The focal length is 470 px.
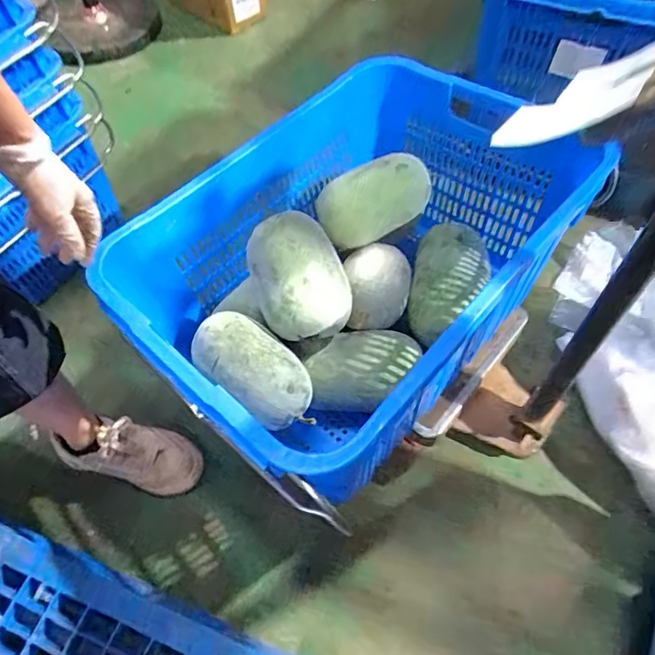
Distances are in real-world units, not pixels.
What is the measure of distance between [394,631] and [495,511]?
0.23m

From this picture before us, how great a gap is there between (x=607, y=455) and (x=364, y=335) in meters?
0.45

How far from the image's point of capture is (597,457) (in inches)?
30.10

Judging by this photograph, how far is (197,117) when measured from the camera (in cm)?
130.0

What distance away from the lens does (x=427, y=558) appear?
28.23 inches

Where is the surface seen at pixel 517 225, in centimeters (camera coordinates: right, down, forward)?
(31.1, -16.8, 76.9)

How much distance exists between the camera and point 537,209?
733 millimetres

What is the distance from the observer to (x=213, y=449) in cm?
80.5

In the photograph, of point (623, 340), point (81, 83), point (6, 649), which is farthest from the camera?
point (81, 83)

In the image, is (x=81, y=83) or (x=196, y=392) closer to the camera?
(x=196, y=392)

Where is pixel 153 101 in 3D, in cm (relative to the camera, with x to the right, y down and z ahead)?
(-49.6, -64.5, 134.0)

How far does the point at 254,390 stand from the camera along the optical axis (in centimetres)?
57.5

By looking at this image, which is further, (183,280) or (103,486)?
(103,486)

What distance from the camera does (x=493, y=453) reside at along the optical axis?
770mm

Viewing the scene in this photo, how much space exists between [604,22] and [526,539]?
778 mm

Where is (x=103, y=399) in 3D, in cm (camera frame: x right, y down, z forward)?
(-41.1, 13.1, 85.9)

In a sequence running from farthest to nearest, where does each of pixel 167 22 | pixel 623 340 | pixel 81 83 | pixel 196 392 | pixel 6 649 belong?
1. pixel 167 22
2. pixel 81 83
3. pixel 623 340
4. pixel 6 649
5. pixel 196 392

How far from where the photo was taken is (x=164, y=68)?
129.3 cm

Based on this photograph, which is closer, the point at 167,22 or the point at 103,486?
the point at 103,486

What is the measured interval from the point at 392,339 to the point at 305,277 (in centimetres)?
16.0

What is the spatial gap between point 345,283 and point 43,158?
0.36 metres

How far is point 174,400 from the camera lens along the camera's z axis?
843mm

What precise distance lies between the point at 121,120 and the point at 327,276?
1.16 metres
